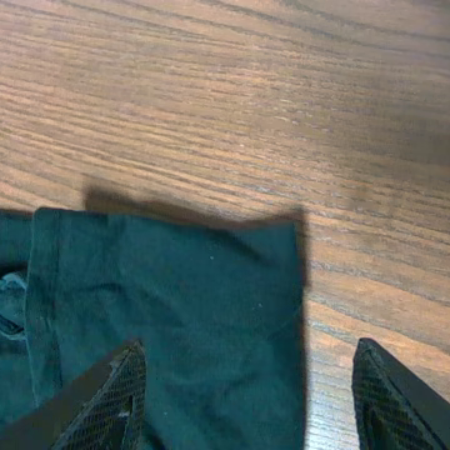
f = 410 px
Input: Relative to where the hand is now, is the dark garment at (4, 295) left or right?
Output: left
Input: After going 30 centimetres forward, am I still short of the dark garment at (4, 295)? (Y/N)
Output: N
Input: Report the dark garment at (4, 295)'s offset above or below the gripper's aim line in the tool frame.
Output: 8.5 centimetres down
